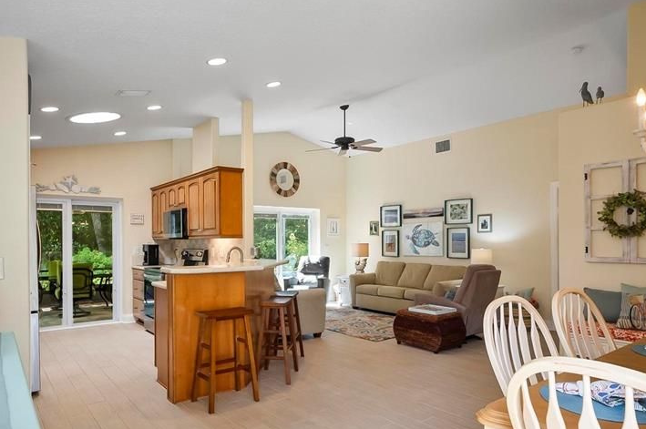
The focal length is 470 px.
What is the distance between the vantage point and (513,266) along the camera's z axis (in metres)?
7.10

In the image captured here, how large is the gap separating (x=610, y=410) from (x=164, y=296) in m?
3.32

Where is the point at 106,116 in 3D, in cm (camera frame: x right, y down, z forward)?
(-222, -100, 478)

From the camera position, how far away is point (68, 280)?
659 centimetres

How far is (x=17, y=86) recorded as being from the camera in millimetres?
2547

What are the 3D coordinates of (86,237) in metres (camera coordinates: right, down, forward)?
(-3.52, 0.34, 6.83)

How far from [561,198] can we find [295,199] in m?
5.60

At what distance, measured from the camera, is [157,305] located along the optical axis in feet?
13.3

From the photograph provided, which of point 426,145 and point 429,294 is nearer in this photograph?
point 429,294

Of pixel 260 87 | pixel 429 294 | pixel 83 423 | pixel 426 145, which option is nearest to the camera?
pixel 83 423

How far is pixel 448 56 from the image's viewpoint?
4.51 metres

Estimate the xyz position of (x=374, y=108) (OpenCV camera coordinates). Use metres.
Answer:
(0.74, -1.53, 7.04)

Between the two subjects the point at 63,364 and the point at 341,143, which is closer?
the point at 63,364

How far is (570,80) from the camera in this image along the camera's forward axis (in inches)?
224

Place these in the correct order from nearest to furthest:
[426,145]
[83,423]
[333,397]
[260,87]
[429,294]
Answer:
1. [83,423]
2. [333,397]
3. [260,87]
4. [429,294]
5. [426,145]

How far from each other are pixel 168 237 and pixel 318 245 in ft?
11.9

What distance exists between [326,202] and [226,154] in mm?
2385

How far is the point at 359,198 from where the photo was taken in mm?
9802

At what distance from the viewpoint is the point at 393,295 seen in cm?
786

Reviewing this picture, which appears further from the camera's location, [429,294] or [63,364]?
[429,294]

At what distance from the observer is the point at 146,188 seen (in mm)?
7252

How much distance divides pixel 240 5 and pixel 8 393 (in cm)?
225

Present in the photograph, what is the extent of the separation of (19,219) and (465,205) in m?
6.60
